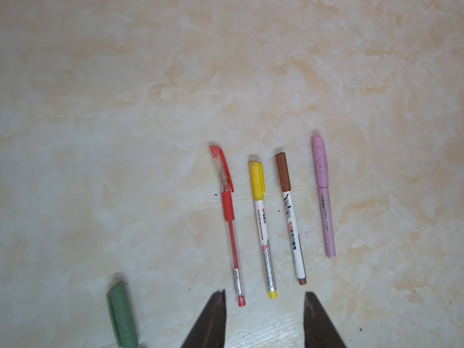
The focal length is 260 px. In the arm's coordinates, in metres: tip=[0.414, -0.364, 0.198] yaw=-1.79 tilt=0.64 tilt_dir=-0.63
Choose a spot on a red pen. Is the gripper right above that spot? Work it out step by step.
Red pen: pixel (228, 222)
Going straight down, the gripper lands at: (209, 229)
Gap right in the picture: about 0.020 m
Gap up in the picture: about 0.007 m
Picture right, in the arm's axes = (cos(yaw), sin(yaw)) = (cos(-1.79), sin(-1.79)) = (-0.217, -0.976)
Picture up, in the arm's axes = (-sin(yaw), cos(yaw)) = (0.976, -0.217)
Move = gap right * picture right + gap up * picture up = 0.020 * (-0.217, -0.976) + 0.007 * (0.976, -0.217) = (0.002, -0.021) m
Target = tip + move = (0.414, -0.364) + (0.002, -0.021) = (0.416, -0.385) m
Distance to move = sqrt(0.002^2 + (-0.021)^2) = 0.021 m
Lined up (within 0.02 m)? 0.021 >= 0.02, so no
